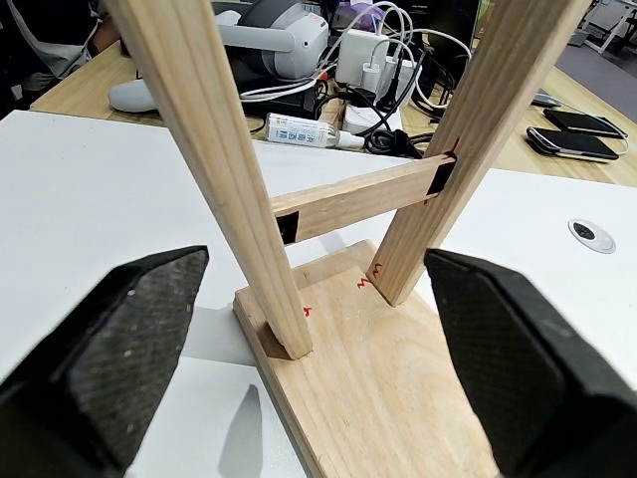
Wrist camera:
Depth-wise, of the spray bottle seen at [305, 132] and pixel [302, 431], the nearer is pixel [302, 431].
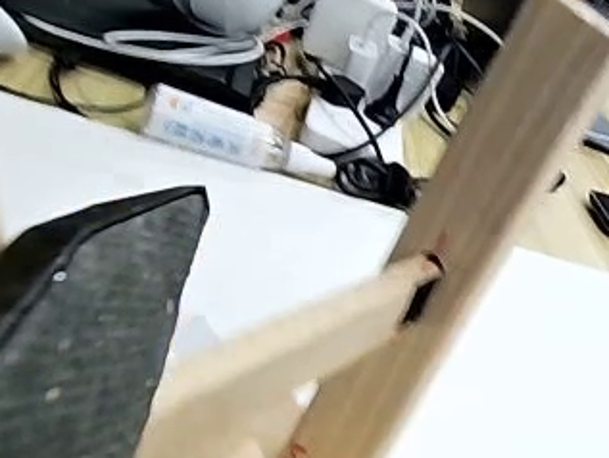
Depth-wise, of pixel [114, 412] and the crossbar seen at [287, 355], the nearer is pixel [114, 412].
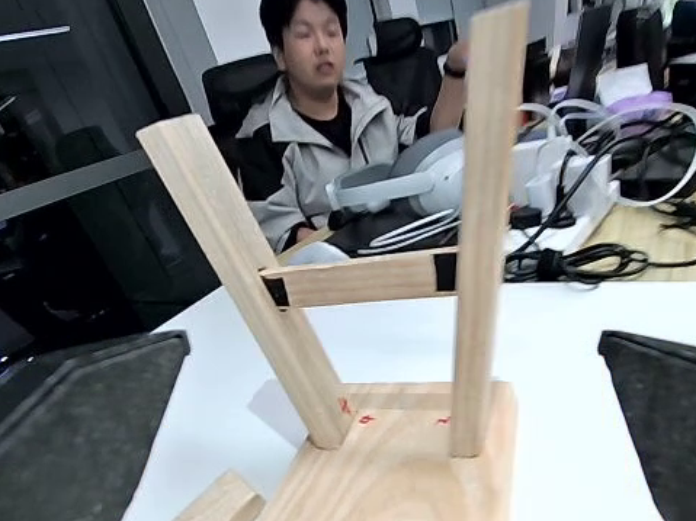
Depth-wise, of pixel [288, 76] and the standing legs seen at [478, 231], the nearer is the standing legs seen at [478, 231].
